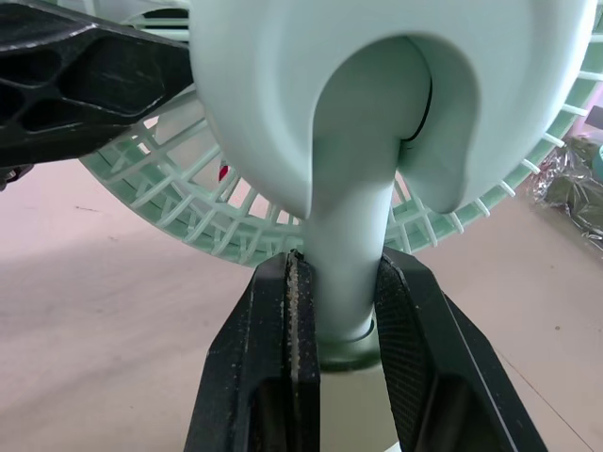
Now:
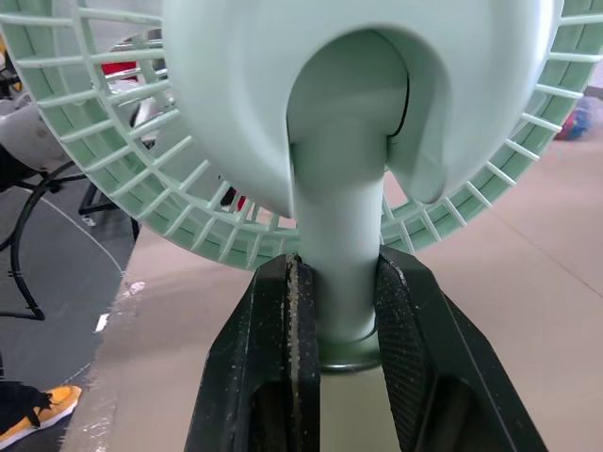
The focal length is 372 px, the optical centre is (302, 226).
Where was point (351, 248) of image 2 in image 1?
moved
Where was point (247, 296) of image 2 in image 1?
on the gripper
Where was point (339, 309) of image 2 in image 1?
moved
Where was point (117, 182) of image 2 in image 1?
moved
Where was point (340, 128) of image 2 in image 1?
moved
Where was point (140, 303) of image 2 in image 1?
out of view
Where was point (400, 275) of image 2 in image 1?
on the gripper
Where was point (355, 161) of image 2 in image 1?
moved
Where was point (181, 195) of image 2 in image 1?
moved
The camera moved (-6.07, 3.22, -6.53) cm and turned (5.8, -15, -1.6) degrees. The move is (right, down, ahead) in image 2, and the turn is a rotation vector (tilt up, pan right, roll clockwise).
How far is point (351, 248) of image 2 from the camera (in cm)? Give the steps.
Match in image 1: it moved, so can't triangulate
Estimated depth ≈ 7.8 cm
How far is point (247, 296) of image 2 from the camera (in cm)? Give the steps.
Match in image 1: it moves with the camera, so can't triangulate
Estimated depth ≈ 7.1 cm
